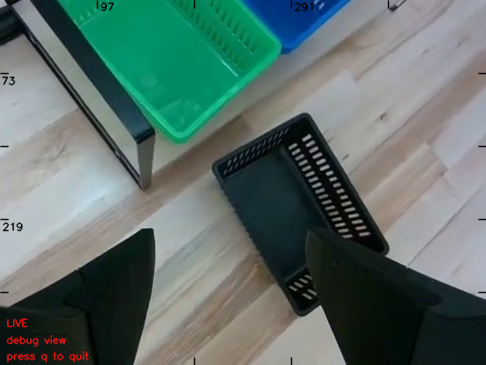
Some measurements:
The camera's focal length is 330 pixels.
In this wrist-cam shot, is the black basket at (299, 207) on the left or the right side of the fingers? Looks like right.
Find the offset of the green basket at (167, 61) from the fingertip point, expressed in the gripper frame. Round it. 4 cm left, 6 cm up and 22 cm forward from the fingertips.
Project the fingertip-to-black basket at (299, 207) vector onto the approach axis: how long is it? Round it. Roughly 23 cm ahead of the tips.
